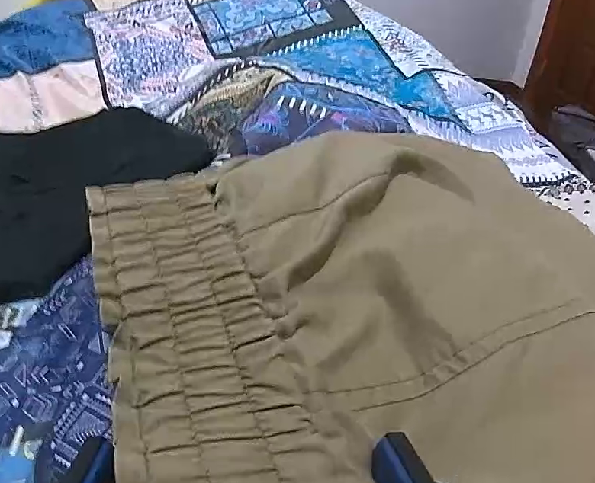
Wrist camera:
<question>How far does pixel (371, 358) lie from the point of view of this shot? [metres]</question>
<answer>0.132 meters</answer>
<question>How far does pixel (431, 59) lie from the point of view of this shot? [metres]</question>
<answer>0.626 meters</answer>
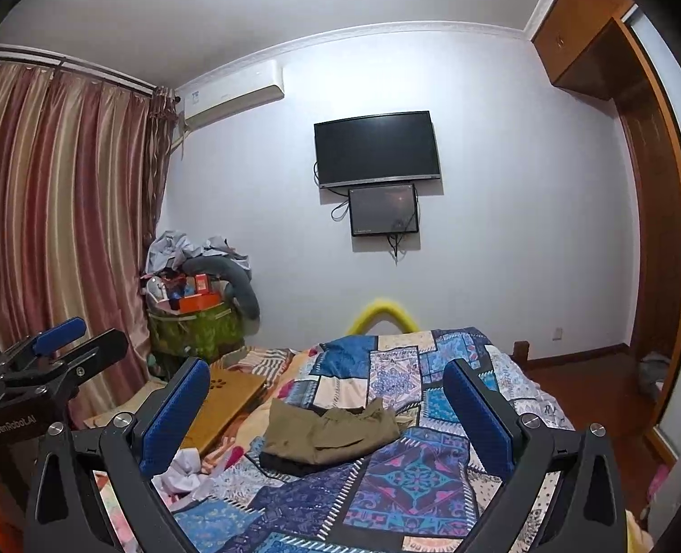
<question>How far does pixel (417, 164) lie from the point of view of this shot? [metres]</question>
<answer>1.486 meters</answer>
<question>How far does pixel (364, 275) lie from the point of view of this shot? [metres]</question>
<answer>1.723 meters</answer>
